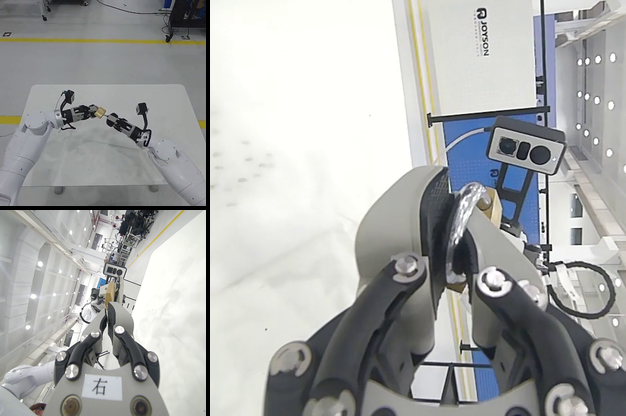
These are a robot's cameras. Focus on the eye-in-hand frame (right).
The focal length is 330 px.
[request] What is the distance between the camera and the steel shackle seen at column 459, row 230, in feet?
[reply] The camera is separated from the steel shackle seen at column 459, row 230 by 0.4 feet.
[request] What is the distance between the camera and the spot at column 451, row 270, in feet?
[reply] The camera is separated from the spot at column 451, row 270 by 0.4 feet.
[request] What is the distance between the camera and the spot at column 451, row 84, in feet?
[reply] The camera is separated from the spot at column 451, row 84 by 9.3 feet.
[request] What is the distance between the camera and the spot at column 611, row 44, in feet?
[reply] The camera is separated from the spot at column 611, row 44 by 18.9 feet.
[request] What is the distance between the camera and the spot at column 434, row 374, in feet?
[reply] The camera is separated from the spot at column 434, row 374 by 8.1 feet.
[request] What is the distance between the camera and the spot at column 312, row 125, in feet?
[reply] The camera is separated from the spot at column 312, row 125 by 1.2 feet.
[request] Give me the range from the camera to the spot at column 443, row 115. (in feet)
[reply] The photo places the spot at column 443, row 115 at a depth of 9.8 feet.
